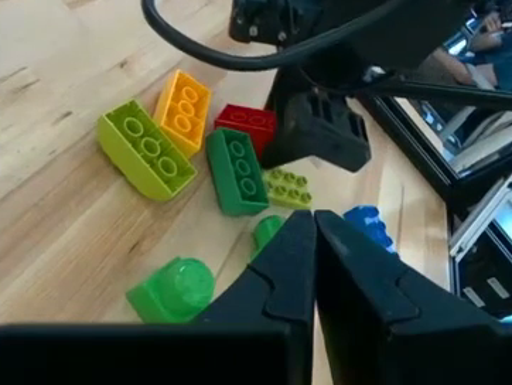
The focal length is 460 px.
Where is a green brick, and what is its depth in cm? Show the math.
Pixel: (136, 145)
Edge pixels: (108, 113), (177, 192)
Size in the image = sqrt((177 - 108)^2 + (192 - 113)^2) = 105 px
Real size: about 6.4 cm
Distance = focal length * real size / size in the image = 460 * 6.4 / 105 = 28.0 cm
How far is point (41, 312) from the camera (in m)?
0.211
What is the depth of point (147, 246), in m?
0.272
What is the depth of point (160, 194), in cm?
27.9
